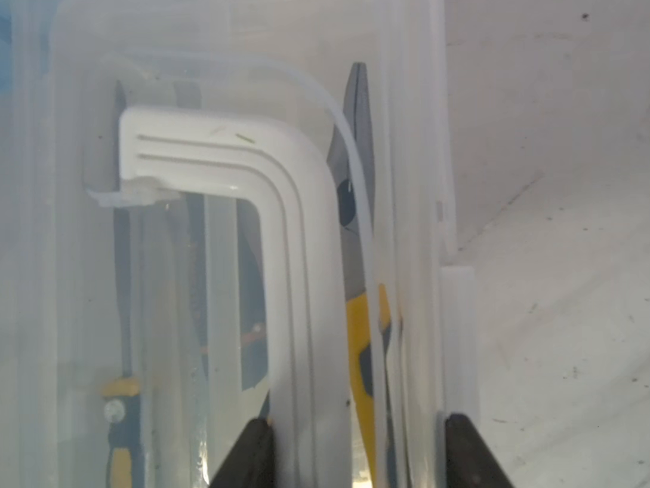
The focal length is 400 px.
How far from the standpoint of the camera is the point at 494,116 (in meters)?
0.198

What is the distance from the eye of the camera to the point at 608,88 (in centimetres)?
18.7

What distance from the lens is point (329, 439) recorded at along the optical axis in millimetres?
91

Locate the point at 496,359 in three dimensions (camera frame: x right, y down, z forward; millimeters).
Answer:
(88, 54, 203)

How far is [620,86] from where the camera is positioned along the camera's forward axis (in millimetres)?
185

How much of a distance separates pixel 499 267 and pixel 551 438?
0.269 feet

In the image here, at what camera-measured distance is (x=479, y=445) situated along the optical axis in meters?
0.083

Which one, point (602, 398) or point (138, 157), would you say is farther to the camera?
point (602, 398)

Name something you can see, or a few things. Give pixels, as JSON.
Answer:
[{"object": "white handle", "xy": [286, 231]}]

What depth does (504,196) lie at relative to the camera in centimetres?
19.9

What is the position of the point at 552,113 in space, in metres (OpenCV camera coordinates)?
(0.116, -0.062, 0.192)

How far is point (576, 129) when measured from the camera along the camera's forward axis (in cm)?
19.0

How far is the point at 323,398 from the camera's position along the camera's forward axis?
9.3cm

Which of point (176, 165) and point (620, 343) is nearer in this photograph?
point (176, 165)

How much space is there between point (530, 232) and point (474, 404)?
8.5cm

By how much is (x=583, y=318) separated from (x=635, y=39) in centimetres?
13.3

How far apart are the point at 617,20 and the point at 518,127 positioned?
0.070 meters

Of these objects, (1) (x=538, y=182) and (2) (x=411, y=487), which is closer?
(2) (x=411, y=487)
